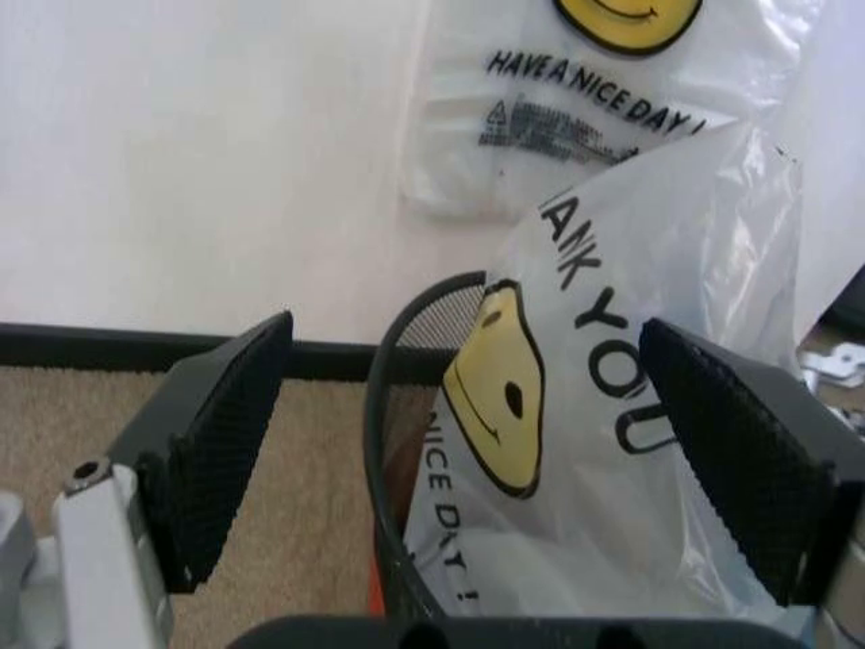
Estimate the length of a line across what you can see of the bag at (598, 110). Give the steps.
True size ≈ 30.1 cm
Opposite edges: (414, 110), (769, 110)
Size in pixels = 769 - 414 = 355 px
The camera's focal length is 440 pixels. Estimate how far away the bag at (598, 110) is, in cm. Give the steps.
Depth = focal length · true size / size in pixels = 440 · 30.1 / 355 = 37.3 cm
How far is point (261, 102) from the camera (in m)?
0.391
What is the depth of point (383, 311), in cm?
54.4
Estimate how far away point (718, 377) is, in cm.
9.4
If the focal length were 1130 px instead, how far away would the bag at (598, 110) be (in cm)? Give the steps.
Depth = focal length · true size / size in pixels = 1130 · 30.1 / 355 = 95.8 cm
